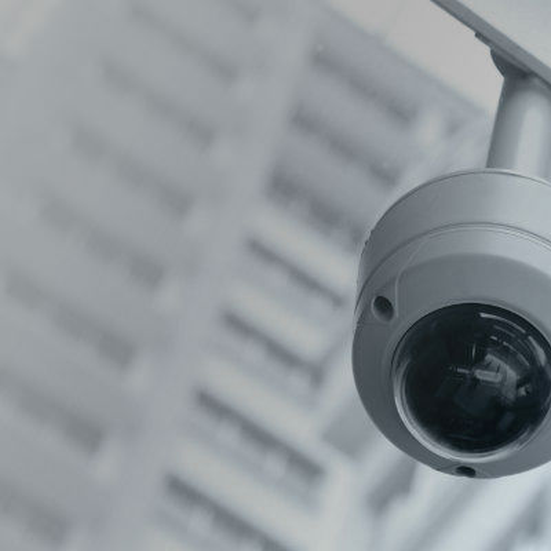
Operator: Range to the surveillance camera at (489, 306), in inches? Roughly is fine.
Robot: 45 in
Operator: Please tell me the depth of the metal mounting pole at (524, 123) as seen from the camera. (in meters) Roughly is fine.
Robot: 1.24 m
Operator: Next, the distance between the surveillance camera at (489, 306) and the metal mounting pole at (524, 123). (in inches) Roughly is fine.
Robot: 6 in
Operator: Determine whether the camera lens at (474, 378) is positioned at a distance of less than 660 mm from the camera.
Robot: nope
